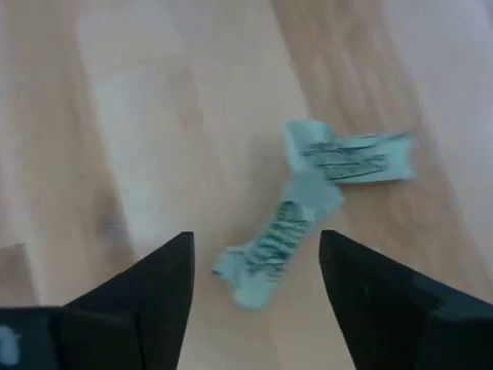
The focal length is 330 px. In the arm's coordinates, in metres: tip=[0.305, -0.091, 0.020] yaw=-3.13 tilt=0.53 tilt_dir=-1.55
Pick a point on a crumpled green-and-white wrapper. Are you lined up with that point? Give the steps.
Crumpled green-and-white wrapper: pixel (311, 206)
Spot straight below the gripper: (257, 247)
Error right in the picture ≈ 0.020 m
Error up in the picture ≈ 0.015 m
Picture right, in the arm's axes = (cos(yaw), sin(yaw)) = (cos(-3.13), sin(-3.13)) = (-1.000, -0.012)
Picture up, in the arm's axes = (-sin(yaw), cos(yaw)) = (0.012, -1.000)
Move = error right · picture right + error up · picture up = 0.020 · (-1.000, -0.012) + 0.015 · (0.012, -1.000) = (-0.020, -0.015) m
Goal = tip + move = (0.305, -0.091) + (-0.020, -0.015) = (0.285, -0.106) m
Distance to move = √((-0.020)² + (-0.015)²) = 0.025 m
Lined up (within 0.02 m)? 0.025 ≥ 0.02, so no
